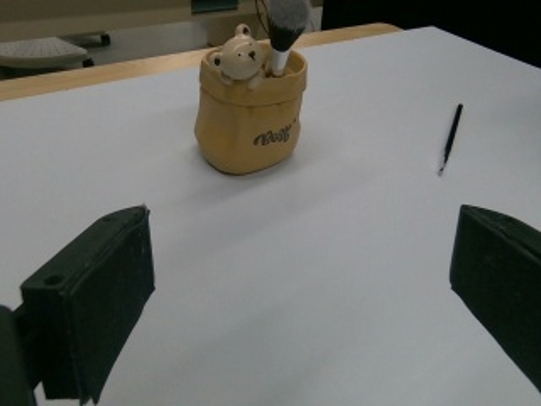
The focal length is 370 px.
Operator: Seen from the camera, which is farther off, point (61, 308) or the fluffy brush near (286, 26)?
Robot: fluffy brush near (286, 26)
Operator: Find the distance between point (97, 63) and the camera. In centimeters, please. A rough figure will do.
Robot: 180
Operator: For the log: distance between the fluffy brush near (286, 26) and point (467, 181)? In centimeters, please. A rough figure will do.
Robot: 21
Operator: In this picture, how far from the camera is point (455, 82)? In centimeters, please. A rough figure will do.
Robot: 47
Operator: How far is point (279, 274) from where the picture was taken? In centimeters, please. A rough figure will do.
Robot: 22
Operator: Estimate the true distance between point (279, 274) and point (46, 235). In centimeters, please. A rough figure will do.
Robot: 15
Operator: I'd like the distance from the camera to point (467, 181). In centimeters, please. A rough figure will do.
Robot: 31
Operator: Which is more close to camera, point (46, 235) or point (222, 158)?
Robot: point (46, 235)
